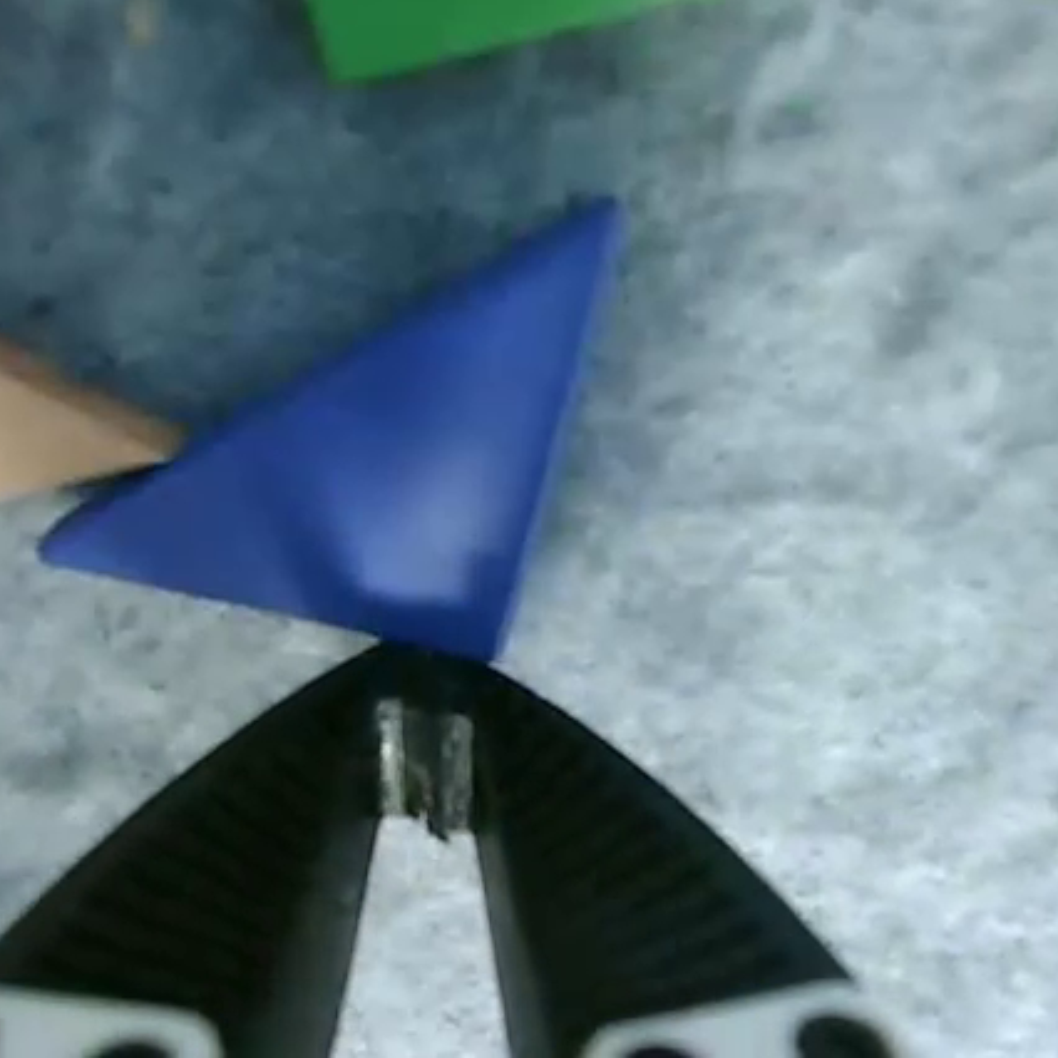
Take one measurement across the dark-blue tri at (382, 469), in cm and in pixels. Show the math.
Physical size: about 3.6 cm
Endpoints: (318, 362), (493, 654)
Apparent size = sqrt((493 - 318)^2 + (654 - 362)^2) = 340 px
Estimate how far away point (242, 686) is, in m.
0.126
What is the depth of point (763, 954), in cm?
8.3
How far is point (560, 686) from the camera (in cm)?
12.4
